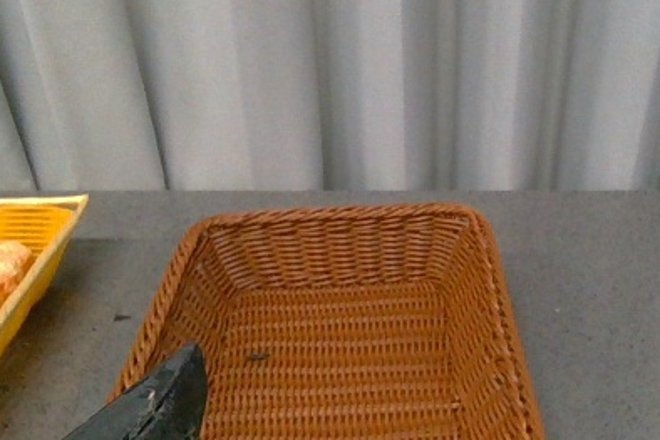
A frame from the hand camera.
Would you say the basket at 330,437 is less than 100 mm from the gripper's fingertips? Yes or no?
No.
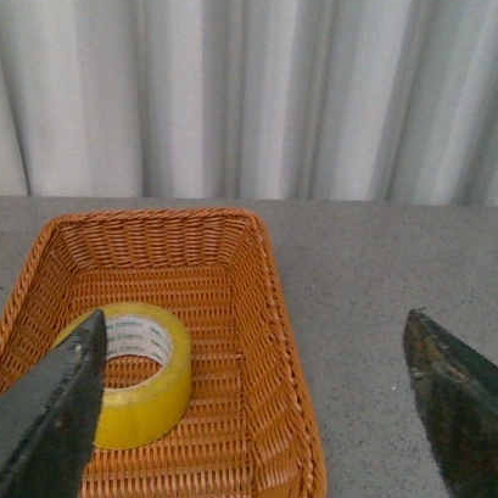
Would you say the tape at 151,402 is less than 600 mm from the gripper's fingertips? Yes or no?
Yes.
